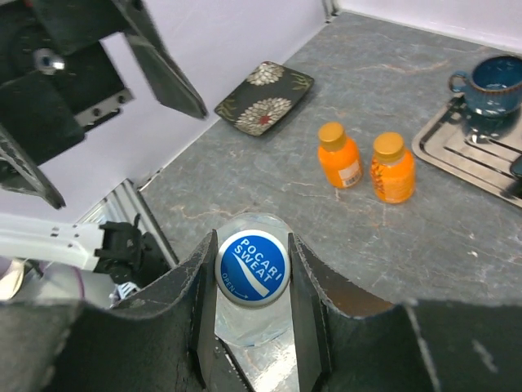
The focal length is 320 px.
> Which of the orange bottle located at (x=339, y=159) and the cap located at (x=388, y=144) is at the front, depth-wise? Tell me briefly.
The cap.
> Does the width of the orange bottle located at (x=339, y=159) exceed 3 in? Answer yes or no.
no
